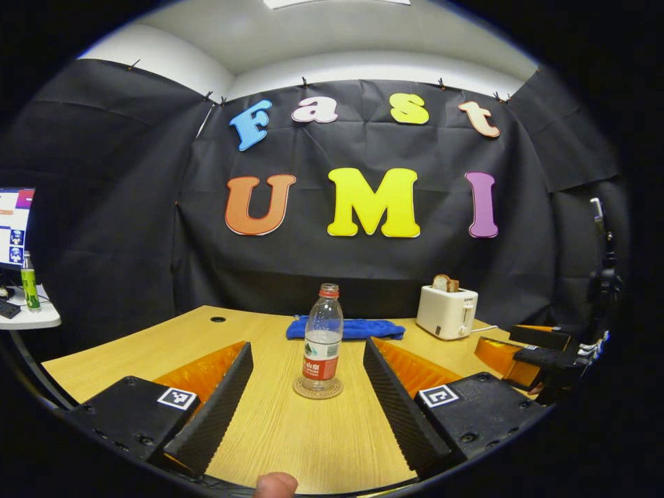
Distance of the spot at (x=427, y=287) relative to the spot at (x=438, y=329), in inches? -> About 6.5 in.
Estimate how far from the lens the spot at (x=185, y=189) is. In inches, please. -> Looks like 30.8 in.
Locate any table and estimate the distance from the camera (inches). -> (x=257, y=332), 20.8 in
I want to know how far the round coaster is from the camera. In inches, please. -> Close to 11.3 in.
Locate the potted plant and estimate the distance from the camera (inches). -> I can't tell, because I don't see any potted plant.
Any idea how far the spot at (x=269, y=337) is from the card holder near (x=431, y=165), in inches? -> The camera can't see the card holder from here.
